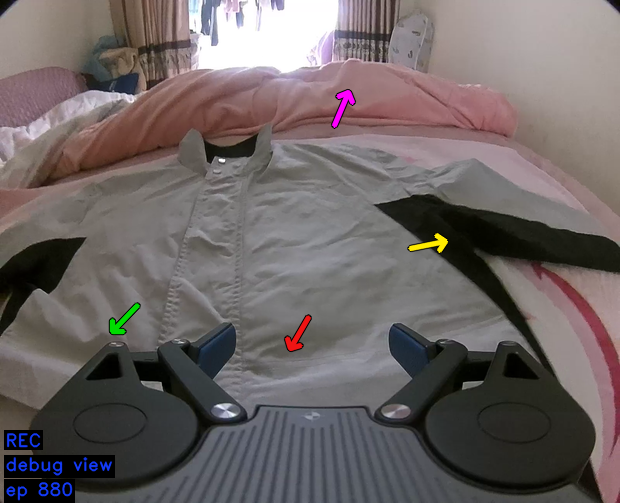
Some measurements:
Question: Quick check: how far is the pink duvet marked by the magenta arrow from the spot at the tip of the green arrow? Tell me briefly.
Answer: About 28.9 inches apart.

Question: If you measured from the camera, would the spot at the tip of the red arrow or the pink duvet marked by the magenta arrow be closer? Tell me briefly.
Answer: the spot at the tip of the red arrow

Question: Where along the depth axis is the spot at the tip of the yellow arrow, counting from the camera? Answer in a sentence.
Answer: The camera is 10.1 inches from the spot at the tip of the yellow arrow.

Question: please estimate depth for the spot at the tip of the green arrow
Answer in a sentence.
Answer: I'd estimate 7.0 inches.

